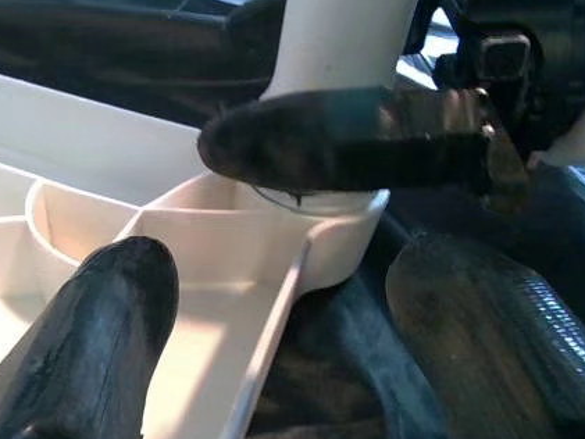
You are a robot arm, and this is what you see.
Given the point at <535, 425> and the point at <179, 388>, return the one farther from the camera.
[a] the point at <535, 425>
[b] the point at <179, 388>
[b]
Which is closest to the camera between the point at <569, 160> and the point at <573, 10>?
[a] the point at <569, 160>
[b] the point at <573, 10>
[b]
distance from camera to the point at <97, 203>?
[a] 16.4 centimetres
[b] 9.8 centimetres
[a]
how far is the point at <535, 425> from the point at <179, 388> in real life
[a] 20.6 centimetres
[b] 10.7 centimetres
[c] 39.8 centimetres
[b]
distance from camera to the point at <327, 102>?
[a] 14.3 centimetres
[b] 27.6 centimetres
[a]
How far is the point at <552, 120> from where the picture was taken?
[a] 8.7 centimetres
[b] 15.6 centimetres
[c] 28.1 centimetres
[d] 50.7 centimetres
[b]
Find the real distance, not the image one, between the point at <327, 102> and the point at <569, 160>.
[a] 7.4 centimetres
[b] 4.0 centimetres
[c] 1.1 centimetres
[d] 2.1 centimetres
[a]
Tell me the distance between the point at <573, 10> and the point at <97, 203>.
[a] 41.2 centimetres
[b] 7.7 centimetres
[c] 23.5 centimetres
[d] 13.4 centimetres
[d]
